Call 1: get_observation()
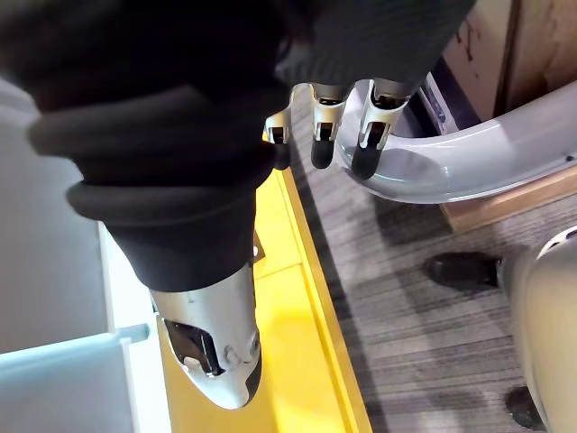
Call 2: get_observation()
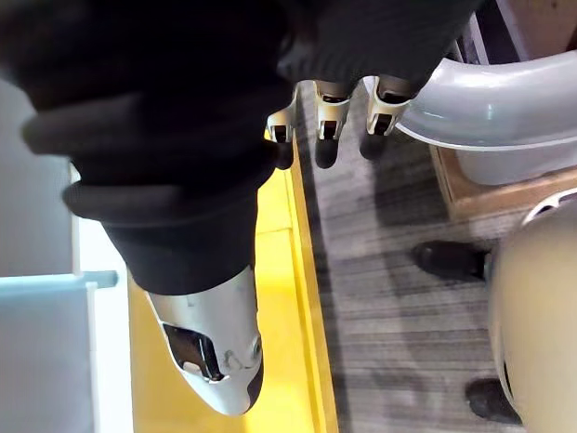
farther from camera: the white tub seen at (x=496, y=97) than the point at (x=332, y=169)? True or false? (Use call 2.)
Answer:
False.
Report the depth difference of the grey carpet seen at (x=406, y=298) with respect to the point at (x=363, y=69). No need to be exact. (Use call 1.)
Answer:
509mm.
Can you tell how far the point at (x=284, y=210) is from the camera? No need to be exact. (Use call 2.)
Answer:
482mm.
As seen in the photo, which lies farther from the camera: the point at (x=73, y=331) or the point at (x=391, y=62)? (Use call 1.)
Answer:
The point at (x=73, y=331).
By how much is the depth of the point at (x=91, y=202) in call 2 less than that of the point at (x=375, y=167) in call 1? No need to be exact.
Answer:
91mm.
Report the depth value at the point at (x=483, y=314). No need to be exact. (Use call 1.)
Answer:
511mm.
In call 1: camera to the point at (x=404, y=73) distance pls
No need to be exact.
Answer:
79mm.
